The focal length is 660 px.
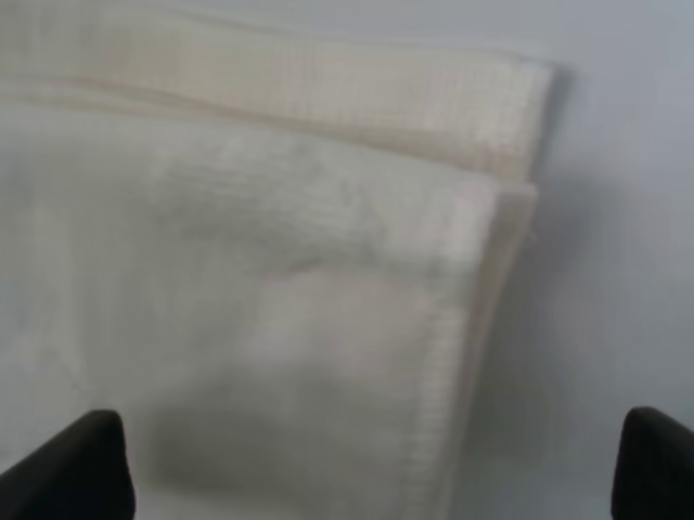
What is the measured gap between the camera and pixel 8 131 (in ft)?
0.419

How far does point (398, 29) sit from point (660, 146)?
5.0 centimetres

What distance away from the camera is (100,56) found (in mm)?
128

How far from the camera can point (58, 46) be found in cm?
12.8

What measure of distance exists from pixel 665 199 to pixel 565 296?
25 mm

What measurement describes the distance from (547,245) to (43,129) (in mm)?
98

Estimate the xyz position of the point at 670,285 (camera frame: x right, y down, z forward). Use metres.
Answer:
(0.061, 0.004, 0.127)

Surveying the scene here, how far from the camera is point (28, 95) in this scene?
0.428ft

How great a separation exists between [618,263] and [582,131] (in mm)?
27

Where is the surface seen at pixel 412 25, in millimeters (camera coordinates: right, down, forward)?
(11, -41, 115)

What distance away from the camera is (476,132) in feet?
0.399

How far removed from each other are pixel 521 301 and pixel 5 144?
10.4 cm

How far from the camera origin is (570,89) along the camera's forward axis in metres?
0.116

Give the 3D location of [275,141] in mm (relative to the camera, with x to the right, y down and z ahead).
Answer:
(-13, -22, 120)

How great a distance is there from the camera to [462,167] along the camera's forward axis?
124 millimetres

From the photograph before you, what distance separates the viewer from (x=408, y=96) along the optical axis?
0.401 ft

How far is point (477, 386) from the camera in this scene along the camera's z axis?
14.0 cm

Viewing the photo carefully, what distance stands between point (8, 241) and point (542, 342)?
11.0 cm
